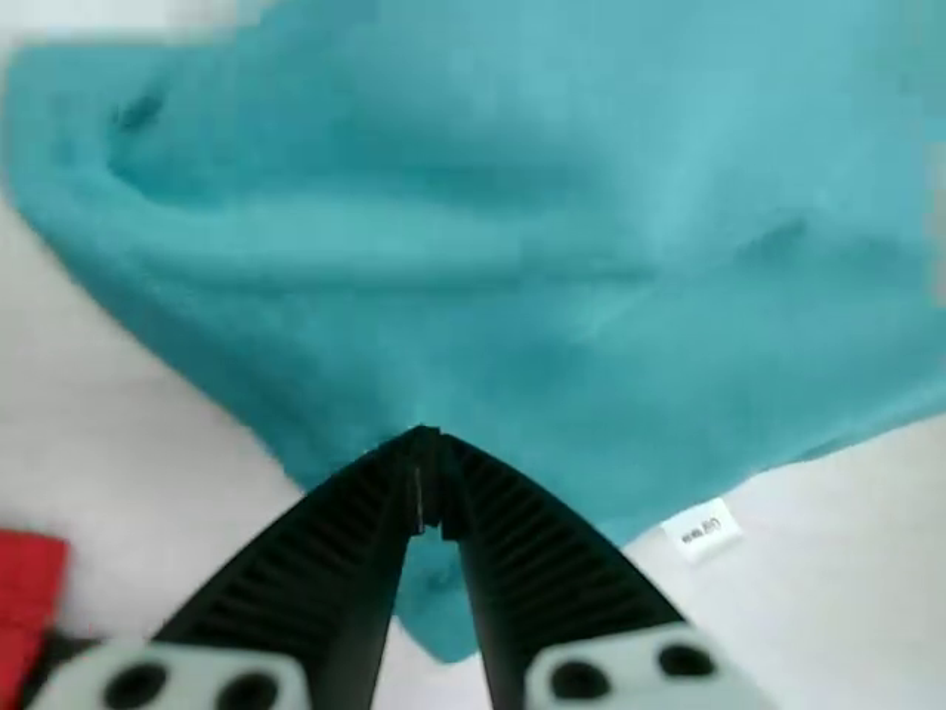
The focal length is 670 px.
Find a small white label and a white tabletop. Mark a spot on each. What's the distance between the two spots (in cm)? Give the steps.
Small white label: at (702, 528), depth ≈ 16.7 cm
White tabletop: at (117, 431), depth ≈ 15.2 cm
Offset across the image ≈ 14.0 cm
Depth offset = 16.7 - 15.2 = 1.5 cm
Distance = √(offset across the image² + depth offset²) = √(14.0² + 1.5²) = 14.1 cm
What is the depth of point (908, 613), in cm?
18.1
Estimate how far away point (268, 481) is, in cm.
15.9
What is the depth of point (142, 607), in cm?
17.5
